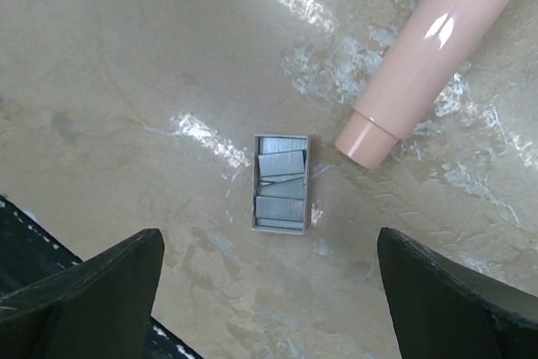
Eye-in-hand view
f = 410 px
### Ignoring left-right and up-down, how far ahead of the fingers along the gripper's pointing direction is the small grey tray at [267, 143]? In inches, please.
around 3.3 inches

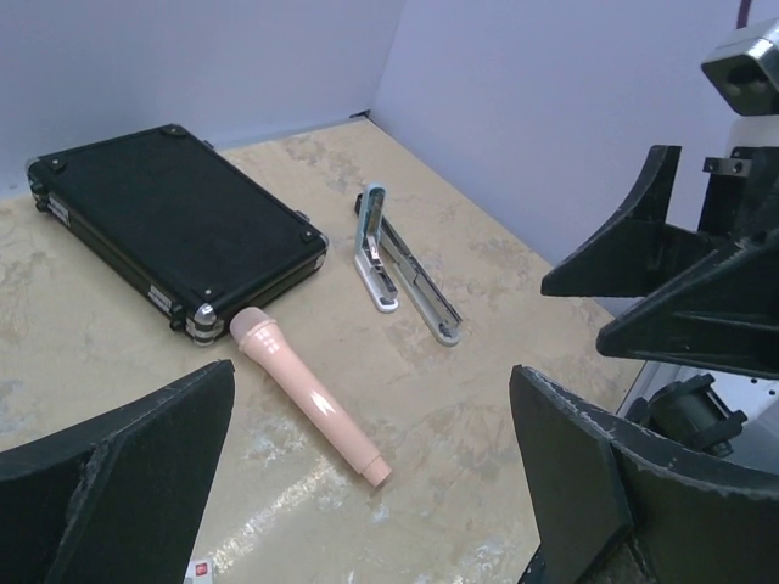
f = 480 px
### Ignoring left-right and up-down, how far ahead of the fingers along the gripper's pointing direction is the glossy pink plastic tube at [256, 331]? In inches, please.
around 8.9 inches

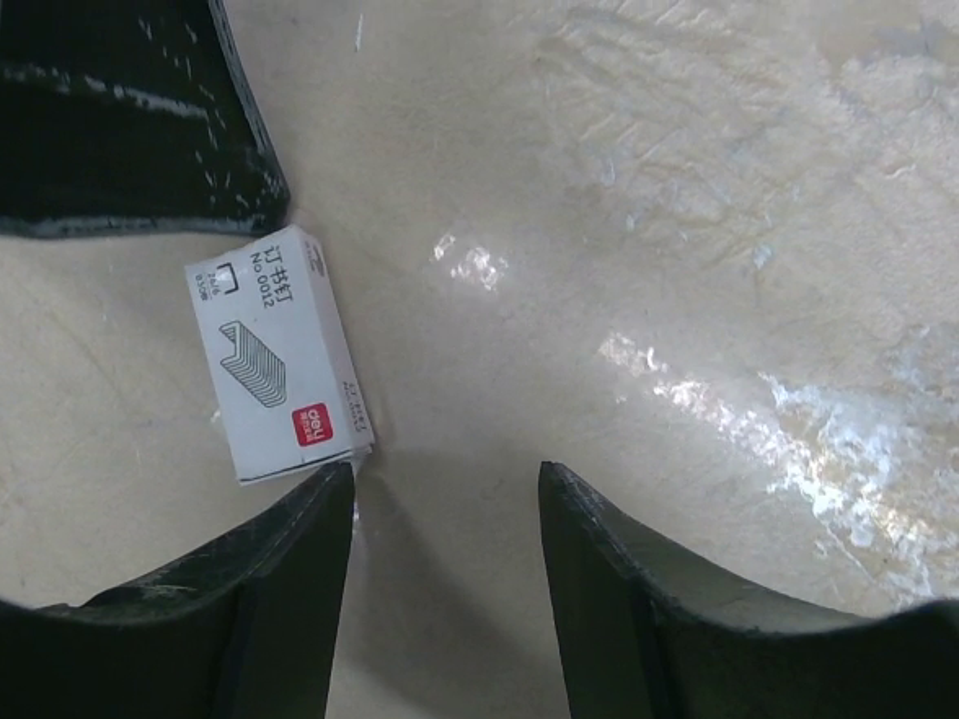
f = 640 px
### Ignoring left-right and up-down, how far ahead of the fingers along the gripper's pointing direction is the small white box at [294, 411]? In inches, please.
around 0.4 inches

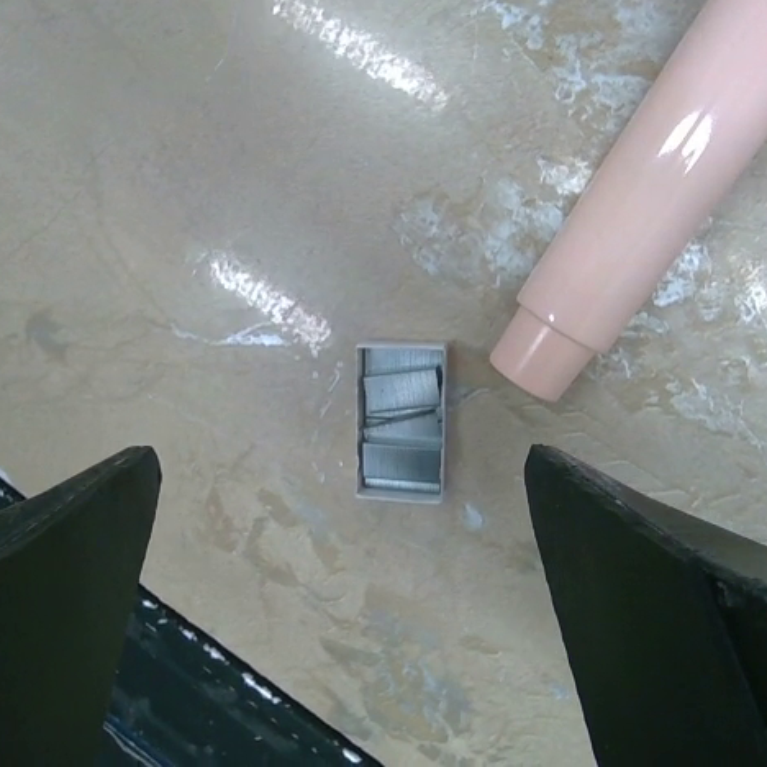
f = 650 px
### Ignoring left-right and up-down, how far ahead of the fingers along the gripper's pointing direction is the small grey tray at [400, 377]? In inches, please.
around 2.2 inches

